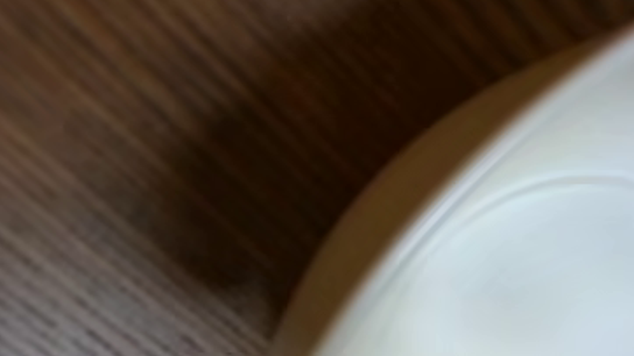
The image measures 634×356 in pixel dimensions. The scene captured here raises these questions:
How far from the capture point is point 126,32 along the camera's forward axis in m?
0.109

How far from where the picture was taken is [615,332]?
13.3 centimetres

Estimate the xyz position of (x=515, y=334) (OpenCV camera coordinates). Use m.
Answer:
(0.045, 0.035, 0.128)

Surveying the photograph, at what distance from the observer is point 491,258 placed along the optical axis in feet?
0.405

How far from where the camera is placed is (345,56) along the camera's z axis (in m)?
0.117

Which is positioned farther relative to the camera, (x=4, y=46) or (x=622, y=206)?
(x=622, y=206)

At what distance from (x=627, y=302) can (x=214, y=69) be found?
0.349ft

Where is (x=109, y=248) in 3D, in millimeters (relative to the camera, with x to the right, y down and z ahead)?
(-43, 14, 115)

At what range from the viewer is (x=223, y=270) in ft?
0.392

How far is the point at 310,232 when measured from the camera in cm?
12.1

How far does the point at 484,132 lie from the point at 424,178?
0.015 metres

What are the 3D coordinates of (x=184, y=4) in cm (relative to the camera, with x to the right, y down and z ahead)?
(-2.5, -3.3, 11.0)

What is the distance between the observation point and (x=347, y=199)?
12.2cm

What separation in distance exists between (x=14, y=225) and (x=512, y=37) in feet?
0.356

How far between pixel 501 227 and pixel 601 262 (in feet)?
0.087

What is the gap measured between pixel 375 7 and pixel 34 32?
65 millimetres

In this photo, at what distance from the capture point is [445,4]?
11.8 cm

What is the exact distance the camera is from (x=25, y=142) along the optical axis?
0.356ft

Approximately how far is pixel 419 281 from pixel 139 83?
0.229 ft
